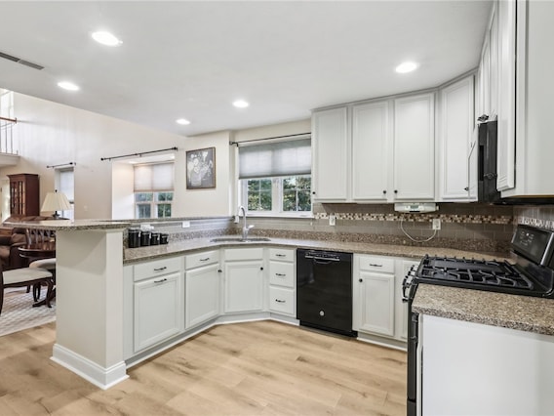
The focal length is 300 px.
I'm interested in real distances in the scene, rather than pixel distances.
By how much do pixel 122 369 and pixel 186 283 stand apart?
83 centimetres

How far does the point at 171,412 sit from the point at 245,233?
2.13 metres

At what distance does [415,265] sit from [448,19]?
1.78 meters

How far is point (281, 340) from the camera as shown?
113 inches

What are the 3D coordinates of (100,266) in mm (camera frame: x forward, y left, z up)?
(2173, 1268, -419)

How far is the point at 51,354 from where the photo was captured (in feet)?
8.52

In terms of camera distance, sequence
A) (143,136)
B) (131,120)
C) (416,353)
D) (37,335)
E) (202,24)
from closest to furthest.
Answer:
(416,353)
(202,24)
(37,335)
(131,120)
(143,136)

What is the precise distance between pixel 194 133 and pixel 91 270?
2.79 meters

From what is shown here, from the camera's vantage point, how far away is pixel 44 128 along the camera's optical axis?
7392 mm

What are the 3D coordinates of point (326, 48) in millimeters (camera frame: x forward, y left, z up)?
(2119, -349, 1127)

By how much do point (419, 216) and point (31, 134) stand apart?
366 inches

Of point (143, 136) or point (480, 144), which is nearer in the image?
point (480, 144)

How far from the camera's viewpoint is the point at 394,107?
9.78ft

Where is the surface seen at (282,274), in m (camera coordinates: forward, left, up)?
(3.28, -0.06, -0.73)

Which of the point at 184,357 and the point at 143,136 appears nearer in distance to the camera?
the point at 184,357

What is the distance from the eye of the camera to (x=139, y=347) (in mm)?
2424

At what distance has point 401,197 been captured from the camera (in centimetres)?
297

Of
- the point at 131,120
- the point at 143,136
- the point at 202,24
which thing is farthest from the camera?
the point at 143,136

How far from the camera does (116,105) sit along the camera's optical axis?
3294 millimetres

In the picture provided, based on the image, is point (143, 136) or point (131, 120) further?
point (143, 136)

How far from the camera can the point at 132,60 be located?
228 centimetres

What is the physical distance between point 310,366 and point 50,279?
3.40 m

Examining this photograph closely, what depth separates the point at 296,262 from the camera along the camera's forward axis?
125 inches
